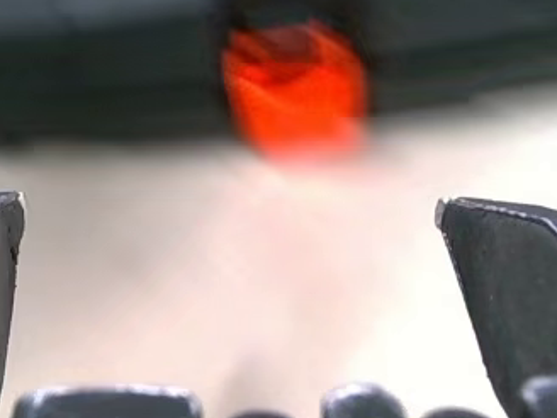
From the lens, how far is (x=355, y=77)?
0.193m

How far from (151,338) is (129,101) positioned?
0.072 m

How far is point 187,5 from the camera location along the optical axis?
177mm

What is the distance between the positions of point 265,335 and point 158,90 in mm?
78

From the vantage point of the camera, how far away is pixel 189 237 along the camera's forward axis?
0.176 m

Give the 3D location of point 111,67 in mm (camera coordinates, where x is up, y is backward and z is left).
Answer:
(41, -187, 48)

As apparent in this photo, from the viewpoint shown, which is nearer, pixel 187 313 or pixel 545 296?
pixel 545 296

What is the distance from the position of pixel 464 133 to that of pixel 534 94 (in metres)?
0.025

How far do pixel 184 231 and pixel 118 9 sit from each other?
0.064 metres

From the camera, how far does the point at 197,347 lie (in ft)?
0.512

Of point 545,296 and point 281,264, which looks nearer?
point 545,296

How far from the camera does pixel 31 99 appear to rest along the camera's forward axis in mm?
196

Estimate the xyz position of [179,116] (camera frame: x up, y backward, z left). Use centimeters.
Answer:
(2.8, -19.8, 3.0)

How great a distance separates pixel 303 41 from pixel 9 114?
0.303 ft

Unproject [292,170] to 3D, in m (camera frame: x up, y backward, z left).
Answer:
(0.011, -0.187, -0.004)

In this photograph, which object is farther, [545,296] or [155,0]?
[155,0]

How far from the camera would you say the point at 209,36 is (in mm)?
181

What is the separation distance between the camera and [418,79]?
0.638ft

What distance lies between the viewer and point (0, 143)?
0.209 m

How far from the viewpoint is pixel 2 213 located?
0.090m

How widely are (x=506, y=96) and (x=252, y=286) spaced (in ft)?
0.303
